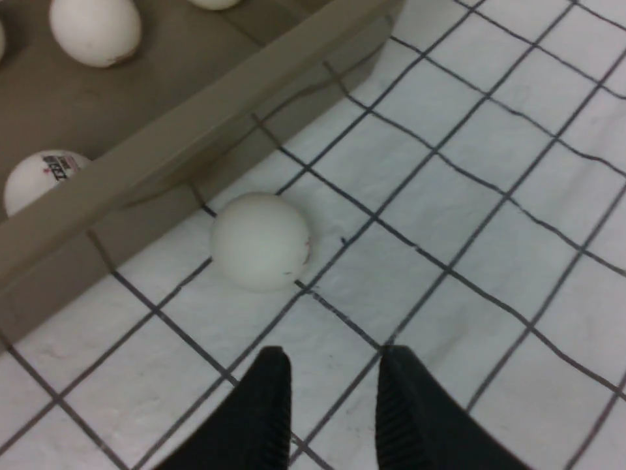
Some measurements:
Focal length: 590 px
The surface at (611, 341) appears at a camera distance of 9.5 in.
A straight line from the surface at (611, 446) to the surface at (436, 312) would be 3.2 in long.
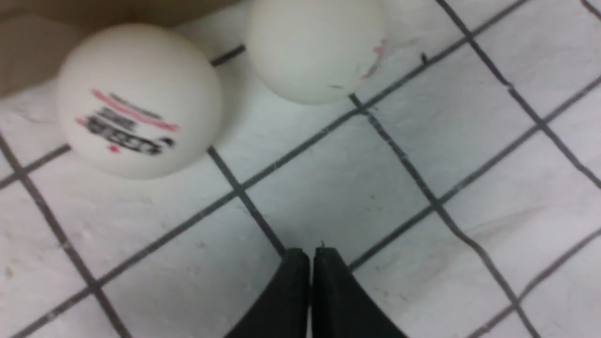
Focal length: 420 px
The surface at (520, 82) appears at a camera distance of 5.9 in.
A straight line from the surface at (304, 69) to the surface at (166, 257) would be 2.6 in long.
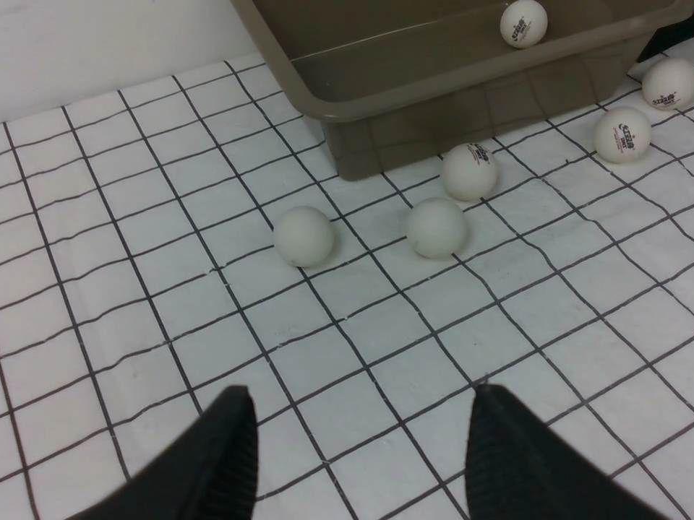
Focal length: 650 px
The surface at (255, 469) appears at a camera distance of 4.5 in.
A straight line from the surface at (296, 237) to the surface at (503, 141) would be 7.8 in long.
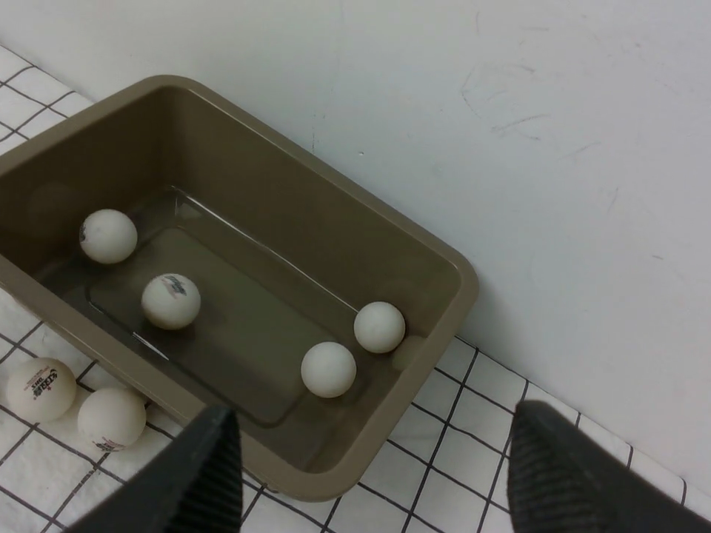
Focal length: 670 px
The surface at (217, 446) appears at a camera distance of 3.9 in.
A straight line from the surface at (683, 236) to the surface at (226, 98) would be 13.9 in long.
